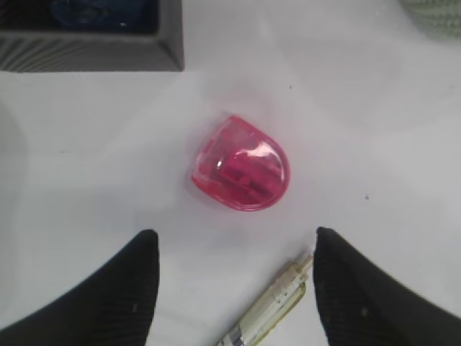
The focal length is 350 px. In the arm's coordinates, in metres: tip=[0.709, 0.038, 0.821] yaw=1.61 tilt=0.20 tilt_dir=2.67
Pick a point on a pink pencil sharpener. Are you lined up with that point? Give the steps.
Pink pencil sharpener: at (241, 164)
Where the gripper would land: (225, 205)
Error right in the picture ~ 0.006 m
Error up in the picture ~ 0.024 m
Picture right, in the arm's axes = (cos(yaw), sin(yaw)) = (cos(1.61), sin(1.61)) = (-0.039, 0.999)
Picture up, in the arm's axes = (-sin(yaw), cos(yaw)) = (-0.999, -0.039)
Move = error right * picture right + error up * picture up = 0.006 * (-0.039, 0.999) + 0.024 * (-0.999, -0.039) = (-0.024, 0.005) m
New position = tip + move = (0.709, 0.038) + (-0.024, 0.005) = (0.685, 0.043) m
Length of the move = sqrt((-0.024)**2 + 0.005**2) = 0.025 m
Lined up (within 0.02 m)? 0.025 >= 0.02, so no
